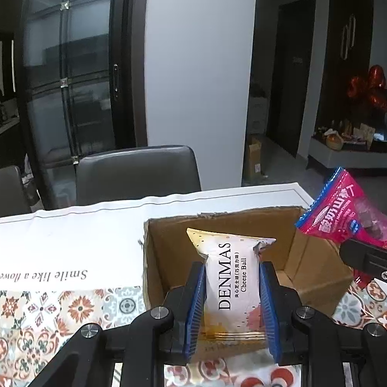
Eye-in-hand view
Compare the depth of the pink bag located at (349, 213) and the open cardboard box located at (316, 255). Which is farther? the open cardboard box
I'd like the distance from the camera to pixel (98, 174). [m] 0.657 m
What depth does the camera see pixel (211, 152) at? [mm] 1446 mm
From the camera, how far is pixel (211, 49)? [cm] 111.8 cm
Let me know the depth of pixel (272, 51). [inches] 114.5 in
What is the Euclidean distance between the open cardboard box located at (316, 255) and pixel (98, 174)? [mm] 598 mm
